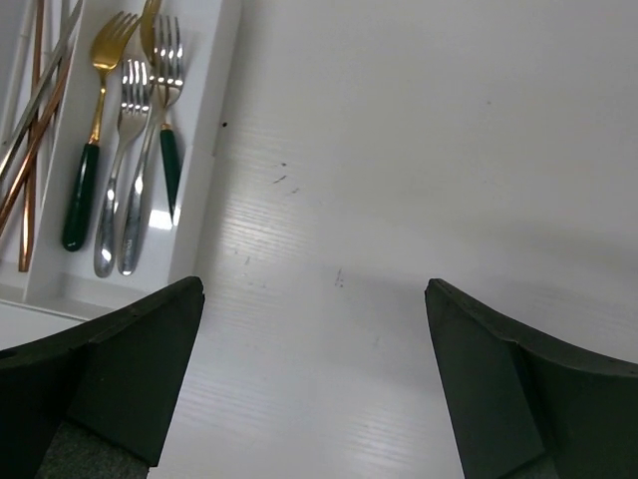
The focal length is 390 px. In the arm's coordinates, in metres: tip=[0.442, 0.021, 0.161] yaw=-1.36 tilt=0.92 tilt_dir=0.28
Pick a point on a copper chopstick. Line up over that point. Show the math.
Copper chopstick: at (27, 232)
Going straight down, the gripper lands at: (337, 272)
Gap right in the picture ~ -0.243 m
Gap up in the picture ~ 0.029 m
Picture right, in the arm's axes = (cos(yaw), sin(yaw)) = (cos(-1.36), sin(-1.36)) = (0.209, -0.978)
Picture up, in the arm's axes = (-sin(yaw), cos(yaw)) = (0.978, 0.209)
Move = gap right * picture right + gap up * picture up = -0.243 * (0.209, -0.978) + 0.029 * (0.978, 0.209) = (-0.022, 0.244) m
Goal = tip + move = (0.442, 0.021) + (-0.022, 0.244) = (0.420, 0.265) m
Length of the move = sqrt((-0.022)**2 + 0.244**2) = 0.245 m
Lined up before the move (within 0.02 m)? 0.245 >= 0.02, so no
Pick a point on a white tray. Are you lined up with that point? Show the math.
White tray: at (61, 284)
Going straight down, the gripper lands at: (337, 272)
Gap right in the picture ~ -0.214 m
Gap up in the picture ~ -0.012 m
Picture right, in the arm's axes = (cos(yaw), sin(yaw)) = (cos(-1.36), sin(-1.36)) = (0.209, -0.978)
Picture up, in the arm's axes = (-sin(yaw), cos(yaw)) = (0.978, 0.209)
Move = gap right * picture right + gap up * picture up = -0.214 * (0.209, -0.978) + (-0.012) * (0.978, 0.209) = (-0.056, 0.207) m
Goal = tip + move = (0.442, 0.021) + (-0.056, 0.207) = (0.386, 0.228) m
Length of the move = sqrt((-0.056)**2 + 0.207**2) = 0.214 m
Lined up (within 0.02 m)? 0.214 >= 0.02, so no
